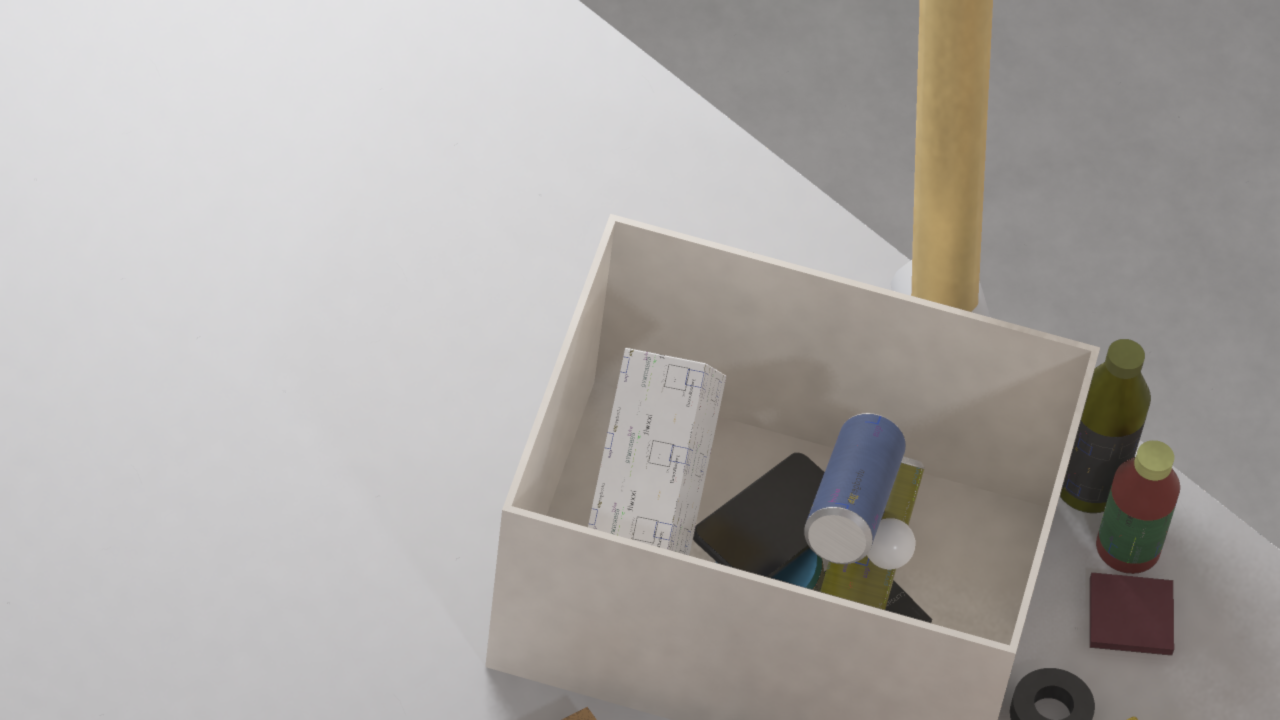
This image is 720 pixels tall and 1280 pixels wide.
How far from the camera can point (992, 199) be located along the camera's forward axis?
4.87 meters

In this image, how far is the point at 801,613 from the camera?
11.549 ft

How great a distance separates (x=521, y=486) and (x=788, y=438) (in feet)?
1.20

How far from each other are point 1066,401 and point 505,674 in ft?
1.62

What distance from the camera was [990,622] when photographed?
12.337 ft

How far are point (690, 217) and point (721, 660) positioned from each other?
52.2 centimetres

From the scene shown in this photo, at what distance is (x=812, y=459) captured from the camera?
12.602 ft

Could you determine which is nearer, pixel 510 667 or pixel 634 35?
pixel 510 667

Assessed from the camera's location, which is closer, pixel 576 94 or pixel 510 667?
pixel 510 667

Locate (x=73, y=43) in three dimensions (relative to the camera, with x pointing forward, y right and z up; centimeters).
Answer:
(404.0, -49.0, 27.4)

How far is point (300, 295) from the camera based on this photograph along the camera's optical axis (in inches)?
153.54

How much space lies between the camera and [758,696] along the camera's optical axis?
3.62 m

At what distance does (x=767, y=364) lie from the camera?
3786 mm

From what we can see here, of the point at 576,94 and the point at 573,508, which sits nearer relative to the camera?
the point at 573,508

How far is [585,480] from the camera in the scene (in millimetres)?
3809

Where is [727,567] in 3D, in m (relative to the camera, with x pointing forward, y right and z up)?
(3.508, 0.066, -0.156)

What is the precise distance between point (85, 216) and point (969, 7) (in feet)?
2.83
